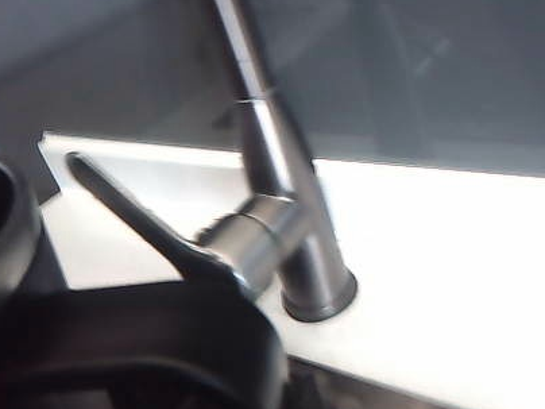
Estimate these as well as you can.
Estimate the camera's range to pixel <239, 24>. Answer in centimetres.

29.9

Identify whichever of pixel <100, 253> and the curved black handle at <157, 343> lies farther from the camera.

pixel <100, 253>

What depth does the camera see pixel <258, 363> at, in centimetres?

8.3

How far off is pixel <225, 350> from whoever took this picture, in centimetres?

8.1

How far back from the lens is pixel <482, 68>, in centimetres?

31.2

Is pixel <197, 143> more than 26 centimetres from where the picture was taken? Return a boolean.

True

Could you estimate how far pixel <432, 282> is from the camera, in centimetres?

37.6

